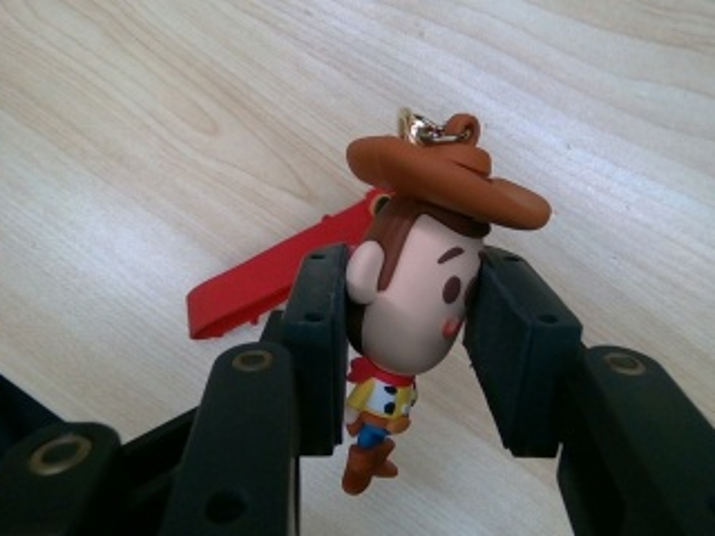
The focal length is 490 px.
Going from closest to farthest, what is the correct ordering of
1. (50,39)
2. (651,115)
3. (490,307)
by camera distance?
(490,307), (651,115), (50,39)

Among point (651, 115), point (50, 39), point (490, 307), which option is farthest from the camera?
point (50, 39)

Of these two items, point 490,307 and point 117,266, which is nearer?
point 490,307

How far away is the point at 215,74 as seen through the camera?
0.202 metres

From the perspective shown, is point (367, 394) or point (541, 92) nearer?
point (367, 394)

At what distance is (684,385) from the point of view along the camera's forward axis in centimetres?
18.4

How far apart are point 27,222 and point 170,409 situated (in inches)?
3.93

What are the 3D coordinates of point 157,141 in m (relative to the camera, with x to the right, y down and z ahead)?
(-0.083, -0.052, 0.203)

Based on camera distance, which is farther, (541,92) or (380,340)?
(541,92)

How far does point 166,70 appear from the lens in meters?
0.204

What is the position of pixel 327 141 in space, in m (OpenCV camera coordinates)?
(-0.012, -0.051, 0.198)

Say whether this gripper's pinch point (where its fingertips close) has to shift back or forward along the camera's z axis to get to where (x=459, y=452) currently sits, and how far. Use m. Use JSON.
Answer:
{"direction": "forward", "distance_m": 0.080}

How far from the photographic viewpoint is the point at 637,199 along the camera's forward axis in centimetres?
18.7

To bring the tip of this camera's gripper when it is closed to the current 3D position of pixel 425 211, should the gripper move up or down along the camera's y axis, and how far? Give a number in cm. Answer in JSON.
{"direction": "up", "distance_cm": 1.7}

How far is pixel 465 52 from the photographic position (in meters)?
0.194

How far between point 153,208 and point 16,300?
7.0 cm

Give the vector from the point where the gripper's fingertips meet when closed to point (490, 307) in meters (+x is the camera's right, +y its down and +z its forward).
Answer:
(0.013, 0.001, -0.022)

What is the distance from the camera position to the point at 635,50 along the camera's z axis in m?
0.188

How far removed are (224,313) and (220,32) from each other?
4.59 inches

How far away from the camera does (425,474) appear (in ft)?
0.633

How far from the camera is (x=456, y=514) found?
192mm

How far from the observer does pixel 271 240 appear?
198 mm

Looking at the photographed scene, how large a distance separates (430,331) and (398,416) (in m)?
0.018

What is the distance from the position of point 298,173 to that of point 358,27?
0.211 ft

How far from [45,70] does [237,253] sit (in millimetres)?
115

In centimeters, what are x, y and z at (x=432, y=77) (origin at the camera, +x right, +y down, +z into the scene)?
(3.0, -7.7, 19.5)

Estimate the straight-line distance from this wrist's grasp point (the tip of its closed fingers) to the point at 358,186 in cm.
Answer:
9.3
